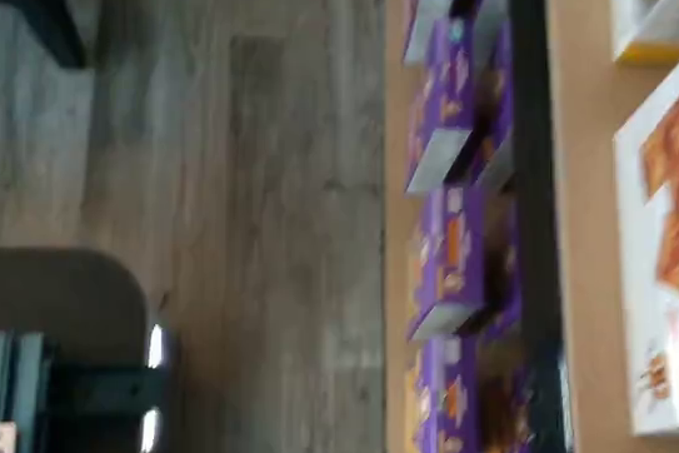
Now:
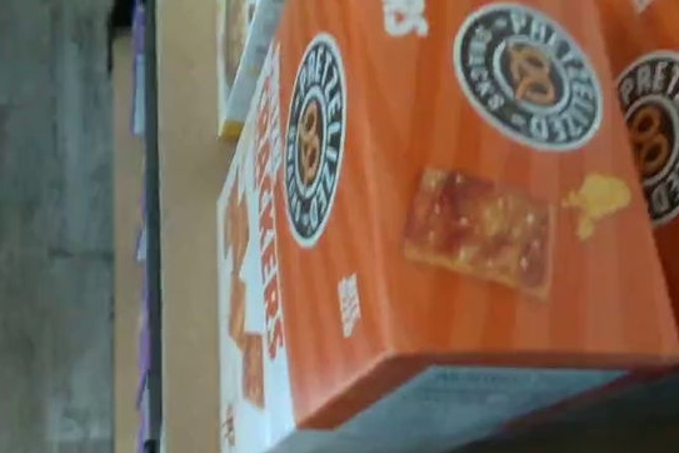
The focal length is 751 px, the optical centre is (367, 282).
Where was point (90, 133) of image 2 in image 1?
[361, 67]
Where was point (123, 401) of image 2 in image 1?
[395, 332]
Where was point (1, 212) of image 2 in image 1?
[283, 146]
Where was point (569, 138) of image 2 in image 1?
out of view
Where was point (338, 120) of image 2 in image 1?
out of view
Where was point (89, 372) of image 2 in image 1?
[360, 302]
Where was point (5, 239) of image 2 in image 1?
[286, 173]
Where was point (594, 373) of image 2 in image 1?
out of view
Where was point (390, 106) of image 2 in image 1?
out of view
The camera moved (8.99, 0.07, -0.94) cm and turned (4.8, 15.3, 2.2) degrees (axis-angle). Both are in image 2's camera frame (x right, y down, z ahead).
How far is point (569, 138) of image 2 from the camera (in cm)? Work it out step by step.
Same point in image 1: out of view, so can't triangulate
Depth by eye ≈ 17.9 cm
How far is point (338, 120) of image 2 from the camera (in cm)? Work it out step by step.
Same point in image 1: out of view, so can't triangulate
Depth by eye ≈ 18.1 cm
